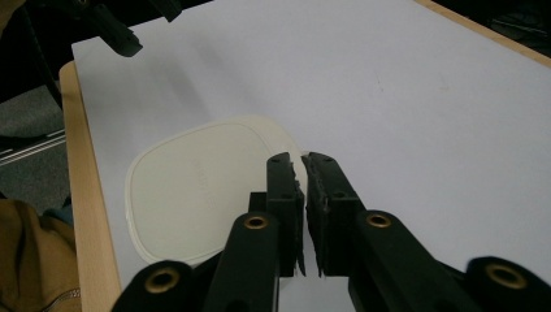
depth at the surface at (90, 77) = 387 millimeters.
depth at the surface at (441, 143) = 287 millimeters.
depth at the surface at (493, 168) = 267 millimeters.
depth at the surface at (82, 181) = 292 millimeters.
